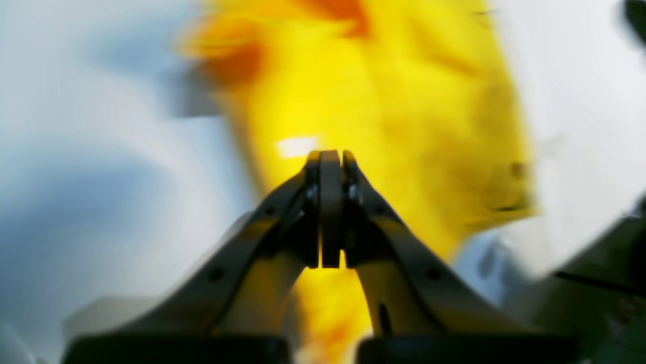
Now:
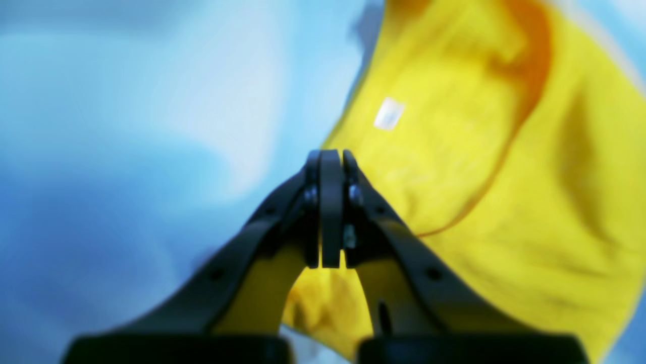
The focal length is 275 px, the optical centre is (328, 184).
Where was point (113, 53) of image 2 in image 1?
out of view
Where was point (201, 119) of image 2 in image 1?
out of view
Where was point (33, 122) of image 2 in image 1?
out of view
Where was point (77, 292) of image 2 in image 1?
out of view
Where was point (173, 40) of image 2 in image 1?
out of view
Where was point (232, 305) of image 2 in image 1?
on the gripper
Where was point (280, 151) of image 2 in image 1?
[33, 49]
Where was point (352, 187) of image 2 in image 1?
on the gripper
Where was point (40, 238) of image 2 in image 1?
out of view
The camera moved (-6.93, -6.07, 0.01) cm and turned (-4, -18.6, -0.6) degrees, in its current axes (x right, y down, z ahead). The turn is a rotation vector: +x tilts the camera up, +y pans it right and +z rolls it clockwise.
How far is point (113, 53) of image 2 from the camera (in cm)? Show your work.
Match in image 1: out of view, so can't triangulate
Estimated depth ≈ 16.3 cm
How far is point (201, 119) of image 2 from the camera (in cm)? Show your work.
Match in image 1: out of view, so can't triangulate
Estimated depth ≈ 16.7 cm
